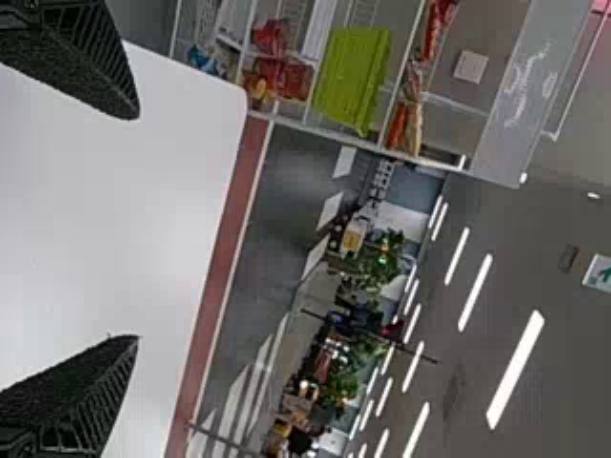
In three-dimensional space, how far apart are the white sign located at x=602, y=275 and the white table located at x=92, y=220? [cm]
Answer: The distance is about 329.3cm.
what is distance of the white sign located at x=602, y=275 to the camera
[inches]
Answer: About 109.2in.
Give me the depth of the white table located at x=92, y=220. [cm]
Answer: Close to 32.7cm.
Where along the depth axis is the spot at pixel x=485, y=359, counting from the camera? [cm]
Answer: I'd estimate 504.1cm.
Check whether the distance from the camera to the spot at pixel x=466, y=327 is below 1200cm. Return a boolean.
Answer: True
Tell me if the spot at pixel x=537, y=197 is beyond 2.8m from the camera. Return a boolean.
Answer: True
